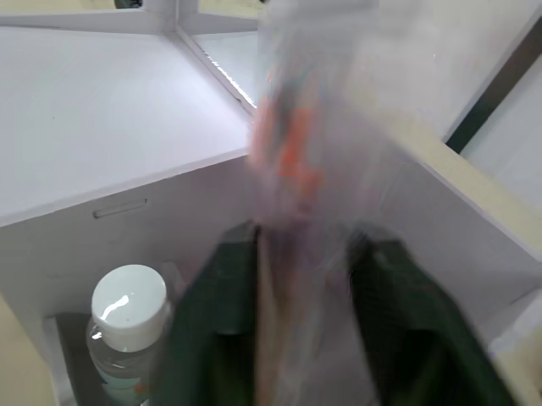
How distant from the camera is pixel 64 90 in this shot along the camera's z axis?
0.160 m

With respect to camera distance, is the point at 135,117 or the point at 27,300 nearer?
the point at 27,300

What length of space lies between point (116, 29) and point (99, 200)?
0.158 m

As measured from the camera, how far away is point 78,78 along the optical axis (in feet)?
0.557

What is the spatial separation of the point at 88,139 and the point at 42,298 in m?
0.066

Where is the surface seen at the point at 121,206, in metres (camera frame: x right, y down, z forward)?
(-0.054, 0.002, 0.119)

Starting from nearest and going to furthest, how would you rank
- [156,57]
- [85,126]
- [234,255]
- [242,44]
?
[234,255]
[85,126]
[156,57]
[242,44]

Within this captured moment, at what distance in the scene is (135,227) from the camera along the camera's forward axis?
12.7cm

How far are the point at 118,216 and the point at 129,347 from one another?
1.76 inches

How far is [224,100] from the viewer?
0.184 metres

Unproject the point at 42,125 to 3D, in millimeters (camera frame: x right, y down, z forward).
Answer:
(-97, -32, 139)

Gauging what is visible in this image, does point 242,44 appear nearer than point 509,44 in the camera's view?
Yes

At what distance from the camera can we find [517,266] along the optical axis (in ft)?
0.462

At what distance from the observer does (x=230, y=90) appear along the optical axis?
186 millimetres

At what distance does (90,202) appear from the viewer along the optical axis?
0.112 metres

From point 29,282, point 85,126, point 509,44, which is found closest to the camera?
point 29,282

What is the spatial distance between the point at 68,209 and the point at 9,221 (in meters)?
0.017

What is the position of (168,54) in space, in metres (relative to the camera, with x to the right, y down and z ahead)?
(-0.066, -0.092, 0.209)

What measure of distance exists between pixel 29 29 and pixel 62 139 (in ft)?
0.352

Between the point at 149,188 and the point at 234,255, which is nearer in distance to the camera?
the point at 234,255

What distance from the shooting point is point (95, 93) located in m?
0.164

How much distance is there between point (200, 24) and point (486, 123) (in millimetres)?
584

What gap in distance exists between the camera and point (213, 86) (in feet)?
0.630
